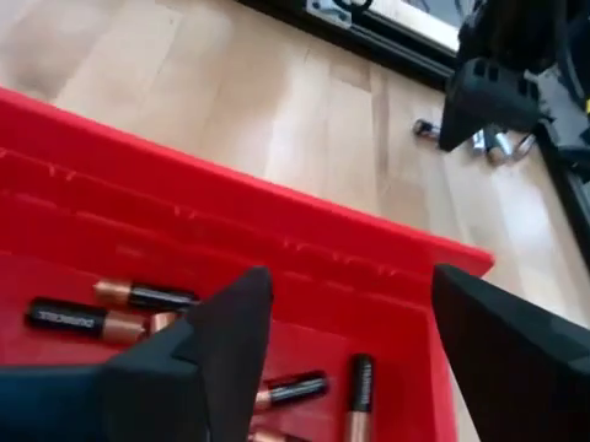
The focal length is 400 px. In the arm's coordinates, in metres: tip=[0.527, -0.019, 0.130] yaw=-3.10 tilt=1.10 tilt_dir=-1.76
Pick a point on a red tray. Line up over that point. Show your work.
Red tray: pixel (287, 221)
Going straight down, the gripper lands at: (232, 401)
Error right in the picture ~ -0.006 m, ignoring height (the point only appears right of the landing spot because of the viewpoint)
Error up in the picture ~ 0.048 m
Picture right, in the arm's axes = (cos(yaw), sin(yaw)) = (cos(-3.10), sin(-3.10)) = (-0.999, -0.042)
Picture up, in the arm's axes = (-sin(yaw), cos(yaw)) = (0.042, -0.999)
Move = error right * picture right + error up * picture up = -0.006 * (-0.999, -0.042) + 0.048 * (0.042, -0.999) = (0.008, -0.048) m
New position = tip + move = (0.527, -0.019) + (0.008, -0.048) = (0.535, -0.067) m
Length of the move = sqrt(0.008**2 + (-0.048)**2) = 0.049 m
Already lined up (within 0.02 m)? 0.049 >= 0.02, so no
